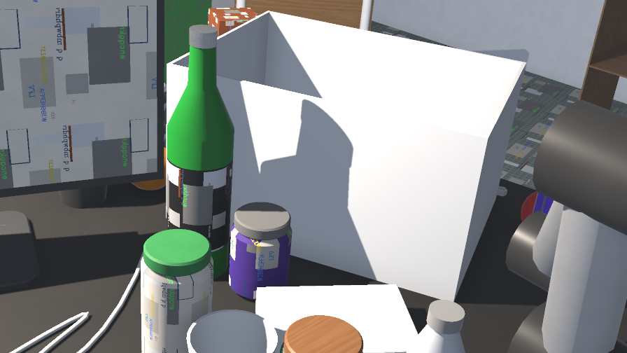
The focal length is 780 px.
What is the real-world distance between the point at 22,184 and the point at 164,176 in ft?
0.736

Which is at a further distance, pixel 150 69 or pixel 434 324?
pixel 150 69

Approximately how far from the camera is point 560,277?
0.564 m

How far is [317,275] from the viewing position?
0.977 meters

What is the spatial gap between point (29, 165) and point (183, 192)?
0.627ft

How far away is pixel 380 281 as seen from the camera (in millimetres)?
978

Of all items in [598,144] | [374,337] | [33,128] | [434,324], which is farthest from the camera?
[33,128]

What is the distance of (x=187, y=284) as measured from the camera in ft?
2.382

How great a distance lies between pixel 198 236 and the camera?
2.498 ft

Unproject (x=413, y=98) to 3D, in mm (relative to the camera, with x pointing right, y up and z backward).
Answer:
(151, 118, -1182)

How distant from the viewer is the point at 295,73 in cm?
124.0

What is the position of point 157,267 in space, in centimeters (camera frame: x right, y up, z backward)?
(-14.3, -8.3, -72.1)

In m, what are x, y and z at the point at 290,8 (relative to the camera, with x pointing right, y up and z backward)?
(-0.071, 0.507, -2.373)

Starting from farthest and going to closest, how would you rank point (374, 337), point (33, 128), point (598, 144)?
point (33, 128) → point (374, 337) → point (598, 144)

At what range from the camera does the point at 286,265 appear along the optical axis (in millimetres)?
915

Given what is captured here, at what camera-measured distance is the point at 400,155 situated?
89.8 centimetres

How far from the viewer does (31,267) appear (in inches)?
36.30

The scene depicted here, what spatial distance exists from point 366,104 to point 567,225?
696 millimetres

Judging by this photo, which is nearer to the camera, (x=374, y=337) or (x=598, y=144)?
(x=598, y=144)

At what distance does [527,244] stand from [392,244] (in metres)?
0.194

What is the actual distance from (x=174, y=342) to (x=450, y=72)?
0.601 m

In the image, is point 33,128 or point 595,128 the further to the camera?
point 33,128

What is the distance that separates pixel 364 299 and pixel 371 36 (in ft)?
1.472
